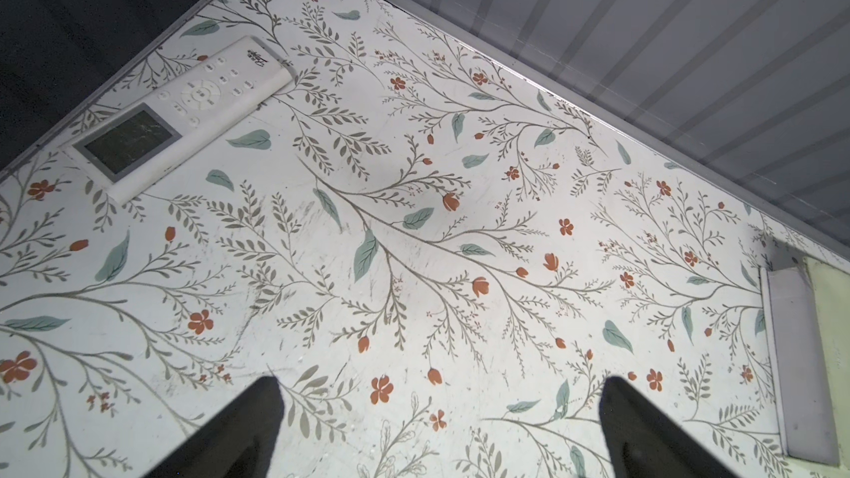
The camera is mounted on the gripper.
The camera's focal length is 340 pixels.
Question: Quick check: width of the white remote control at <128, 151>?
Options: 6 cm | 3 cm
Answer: 6 cm

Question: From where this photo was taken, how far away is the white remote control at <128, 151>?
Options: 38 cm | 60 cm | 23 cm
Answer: 23 cm

